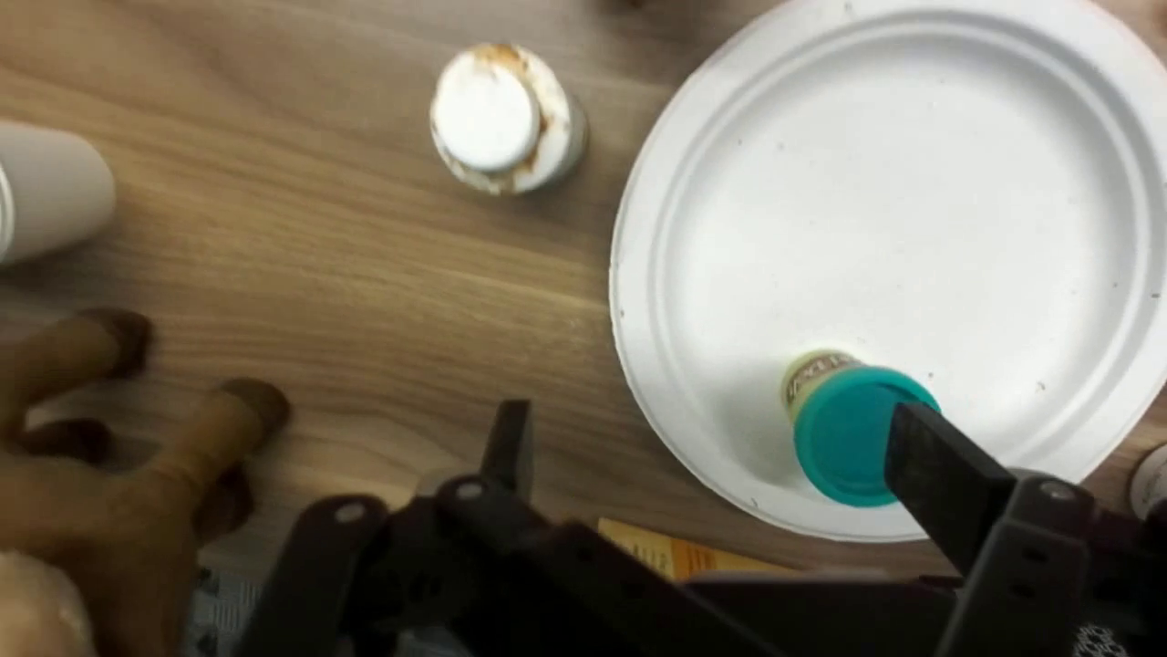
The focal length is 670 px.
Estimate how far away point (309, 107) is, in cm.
27.2
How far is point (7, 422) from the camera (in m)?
0.232
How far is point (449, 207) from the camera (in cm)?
27.9
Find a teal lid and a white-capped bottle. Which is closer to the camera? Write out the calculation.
Teal lid: pixel (844, 416), depth ≈ 23.8 cm
White-capped bottle: pixel (508, 121), depth ≈ 17.7 cm
Depths: 17.7 < 23.8
Answer: white-capped bottle
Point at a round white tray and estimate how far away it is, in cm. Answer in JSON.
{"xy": [893, 206], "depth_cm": 26.7}
